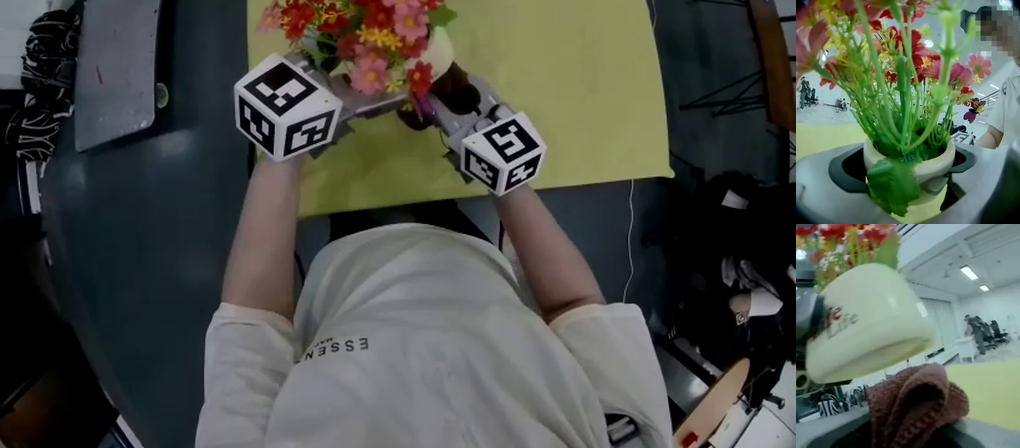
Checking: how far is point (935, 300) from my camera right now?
about 5.39 m

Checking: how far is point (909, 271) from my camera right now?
about 3.24 m

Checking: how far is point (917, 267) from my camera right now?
about 3.13 m

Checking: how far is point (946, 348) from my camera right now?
about 5.40 m

